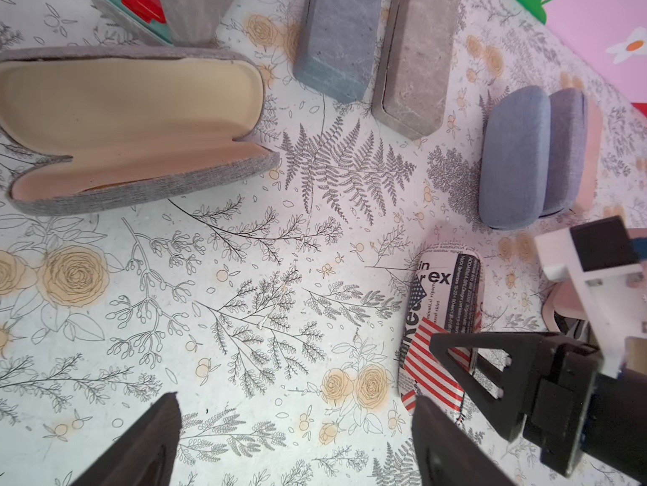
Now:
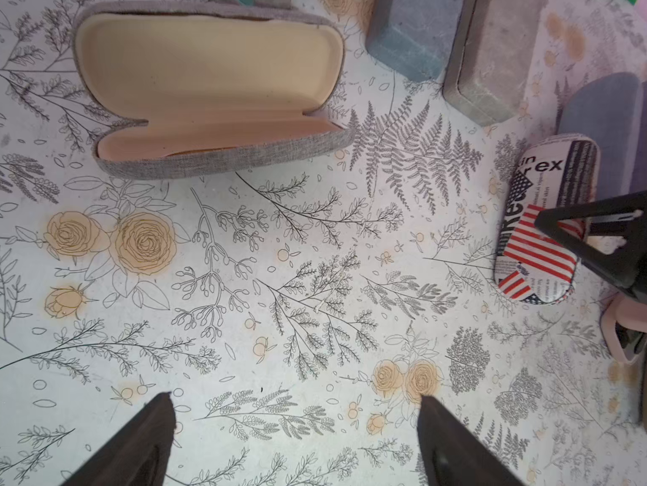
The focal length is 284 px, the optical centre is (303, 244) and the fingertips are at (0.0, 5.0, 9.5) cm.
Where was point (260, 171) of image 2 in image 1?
[193, 196]
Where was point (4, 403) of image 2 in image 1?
out of view
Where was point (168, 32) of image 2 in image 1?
[81, 74]
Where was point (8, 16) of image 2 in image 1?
out of view
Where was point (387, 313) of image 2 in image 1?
[332, 323]
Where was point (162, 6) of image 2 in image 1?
[70, 52]
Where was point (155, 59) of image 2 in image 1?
[72, 99]
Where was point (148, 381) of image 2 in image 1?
[84, 415]
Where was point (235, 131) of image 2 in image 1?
[161, 161]
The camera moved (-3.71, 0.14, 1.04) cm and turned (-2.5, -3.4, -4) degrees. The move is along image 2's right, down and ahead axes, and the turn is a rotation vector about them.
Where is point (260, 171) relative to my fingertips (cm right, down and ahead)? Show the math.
Same point in image 1: (193, 196)
Lens distortion: small
With the camera's turn undone = (193, 196) rotated by (2.5, 3.4, 4) degrees = (215, 177)
Shift in x = 215 - 260 = -45 px
Pixels from centre = 215 - 303 = -88 px
Depth = (focal length * move right - pixels from centre * move ahead) / shift = (284 * (-3.71) - (-88) * 1.04) / (-45) = (-1053.64 - (-91.52)) / (-45) = -962.12 / (-45) = 21.4 cm
Right of the camera ~ -3.3 cm
Down from the camera ~ -5.1 cm
From the fingertips = (right, down, depth) - fingertips = (-3.3, -5.1, 21.4) - (0.0, 5.0, 9.5) = (-3.3, -10.1, 11.9) cm
Between the fingers? no
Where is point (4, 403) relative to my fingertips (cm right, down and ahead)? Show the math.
Same point in image 1: out of view, so can't triangulate
Depth ~ 16.6 cm
Right of the camera ~ -17.6 cm
Down from the camera ~ 8.7 cm
From the fingertips = (right, down, depth) - fingertips = (-17.6, 8.7, 16.6) - (0.0, 5.0, 9.5) = (-17.6, 3.7, 7.1) cm
Between the fingers? no
